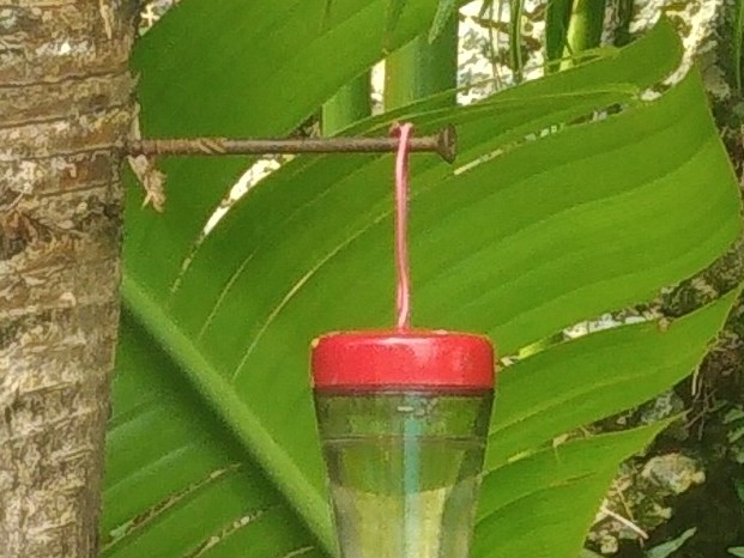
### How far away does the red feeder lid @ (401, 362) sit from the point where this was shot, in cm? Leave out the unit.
76.4

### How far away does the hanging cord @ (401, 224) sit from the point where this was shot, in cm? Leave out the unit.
80.3

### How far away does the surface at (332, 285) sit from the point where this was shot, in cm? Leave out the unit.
101.4

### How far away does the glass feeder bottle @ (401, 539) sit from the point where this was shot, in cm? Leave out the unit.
88.2

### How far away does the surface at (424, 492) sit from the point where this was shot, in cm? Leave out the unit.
86.7

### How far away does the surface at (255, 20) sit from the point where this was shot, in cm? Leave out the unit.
94.1

